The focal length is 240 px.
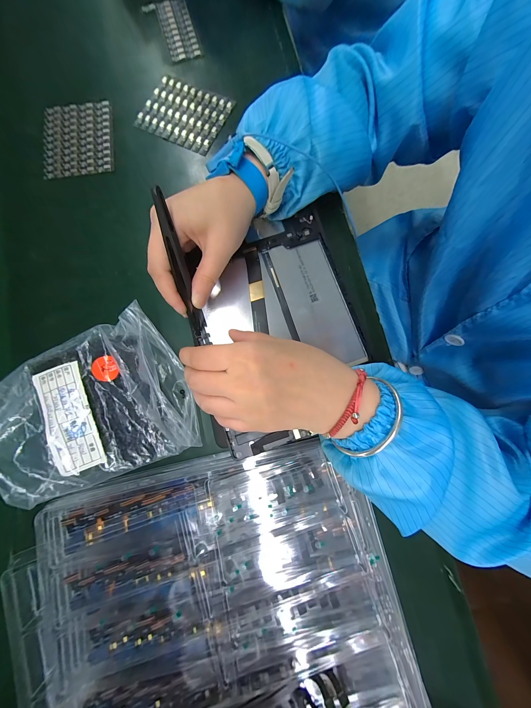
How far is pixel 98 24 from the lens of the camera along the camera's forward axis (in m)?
0.312

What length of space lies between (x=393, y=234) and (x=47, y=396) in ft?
1.731

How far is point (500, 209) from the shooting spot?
0.658 feet

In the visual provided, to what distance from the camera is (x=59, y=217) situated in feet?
0.900

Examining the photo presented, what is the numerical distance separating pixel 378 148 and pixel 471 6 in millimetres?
87

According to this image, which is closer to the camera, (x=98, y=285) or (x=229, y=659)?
(x=229, y=659)

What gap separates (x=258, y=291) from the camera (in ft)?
0.767

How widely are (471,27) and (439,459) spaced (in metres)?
0.293

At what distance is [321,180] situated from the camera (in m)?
0.221

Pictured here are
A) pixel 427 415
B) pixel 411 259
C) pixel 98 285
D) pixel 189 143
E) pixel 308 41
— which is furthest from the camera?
pixel 308 41

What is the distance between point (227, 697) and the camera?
16.7 centimetres

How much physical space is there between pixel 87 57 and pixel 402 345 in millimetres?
568

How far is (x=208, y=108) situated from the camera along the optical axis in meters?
0.293

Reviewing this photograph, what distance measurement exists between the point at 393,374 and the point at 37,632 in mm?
325

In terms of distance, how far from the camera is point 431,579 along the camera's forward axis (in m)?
0.309

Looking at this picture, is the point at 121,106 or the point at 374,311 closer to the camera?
the point at 374,311

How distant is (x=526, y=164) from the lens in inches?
6.82

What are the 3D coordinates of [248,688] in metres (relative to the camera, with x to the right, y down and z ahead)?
(-0.012, 0.234, 0.169)

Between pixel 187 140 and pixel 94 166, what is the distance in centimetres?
11.2

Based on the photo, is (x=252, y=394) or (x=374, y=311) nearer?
(x=252, y=394)

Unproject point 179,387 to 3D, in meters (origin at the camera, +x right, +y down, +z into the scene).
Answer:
(-0.085, 0.033, 0.239)

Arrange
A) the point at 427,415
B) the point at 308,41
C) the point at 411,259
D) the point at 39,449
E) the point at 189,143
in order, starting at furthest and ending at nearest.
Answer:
the point at 308,41 → the point at 411,259 → the point at 189,143 → the point at 39,449 → the point at 427,415

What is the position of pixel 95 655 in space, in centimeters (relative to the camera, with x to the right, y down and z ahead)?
(-12.8, 22.7, 18.2)
